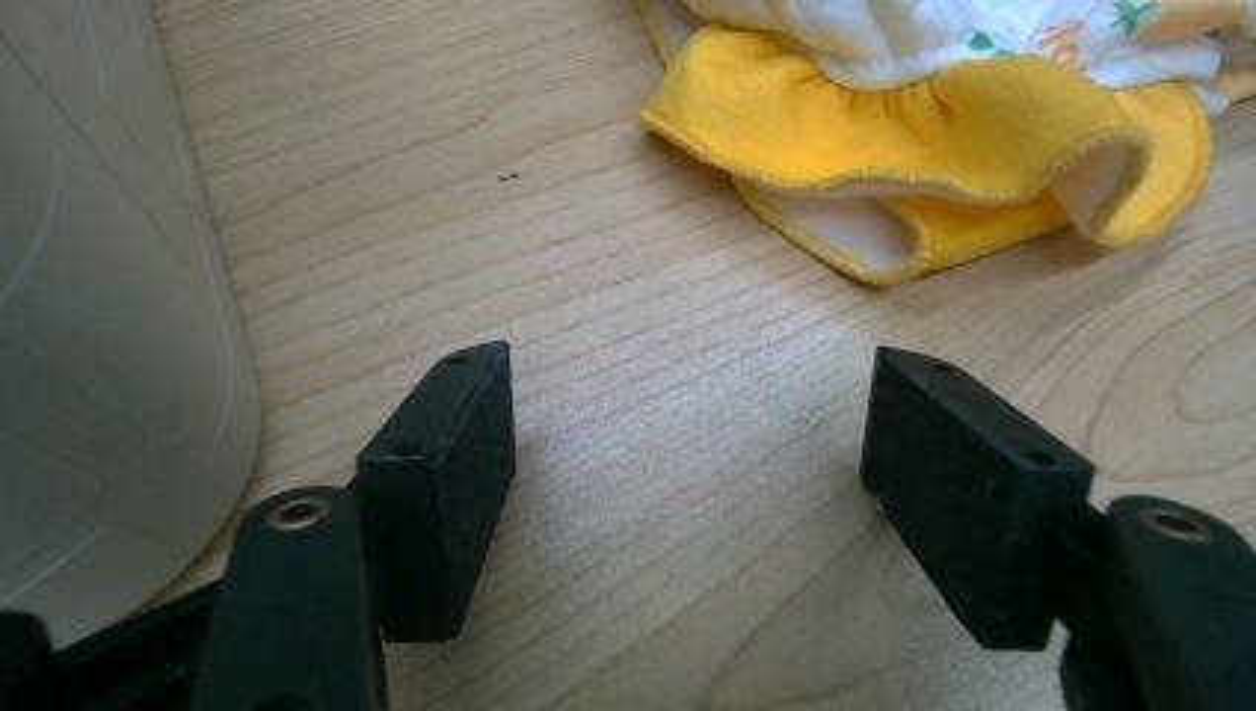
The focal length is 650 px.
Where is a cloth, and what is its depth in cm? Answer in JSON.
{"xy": [907, 173], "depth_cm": 11.1}
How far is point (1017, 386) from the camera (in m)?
0.12
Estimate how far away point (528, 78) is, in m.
0.16
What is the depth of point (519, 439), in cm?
11.0
